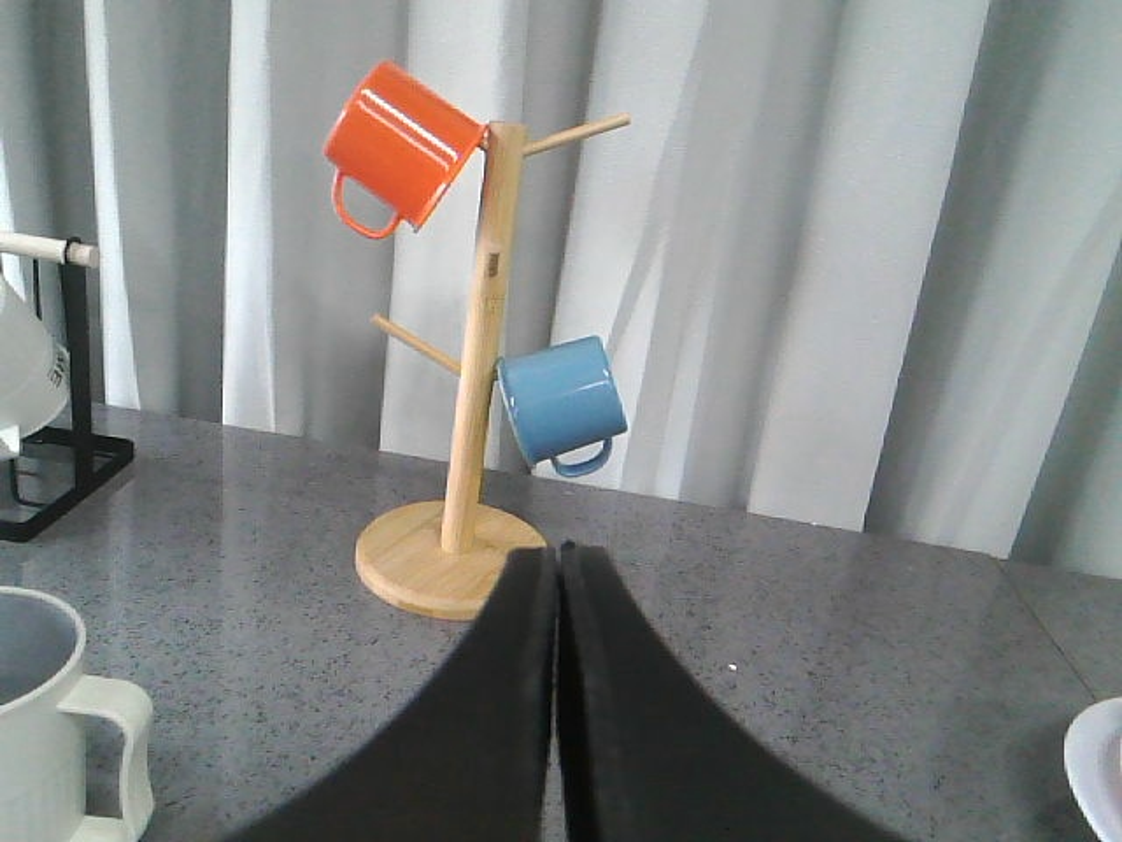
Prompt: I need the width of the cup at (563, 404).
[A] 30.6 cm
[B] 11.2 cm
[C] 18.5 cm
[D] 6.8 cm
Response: [D] 6.8 cm

